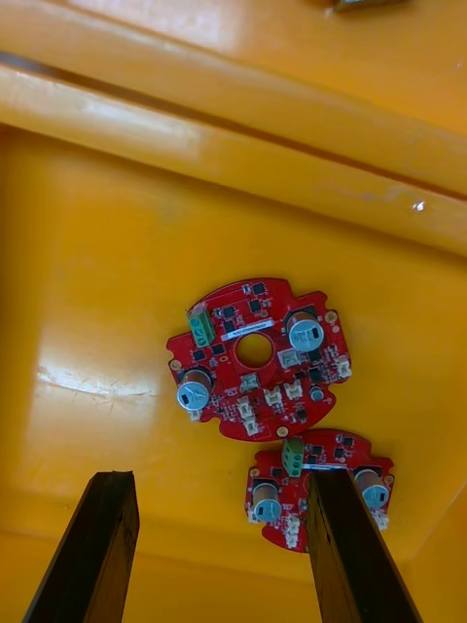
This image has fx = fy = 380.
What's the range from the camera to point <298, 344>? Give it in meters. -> 0.181
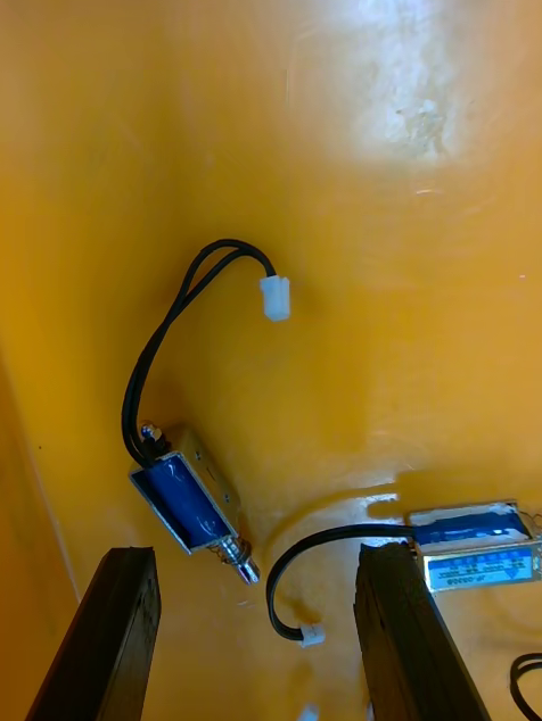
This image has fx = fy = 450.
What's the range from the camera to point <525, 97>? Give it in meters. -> 0.085
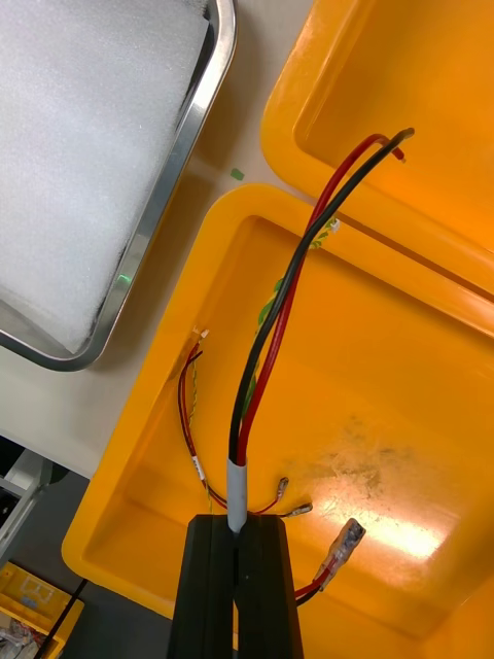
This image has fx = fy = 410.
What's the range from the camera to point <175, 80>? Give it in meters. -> 0.228
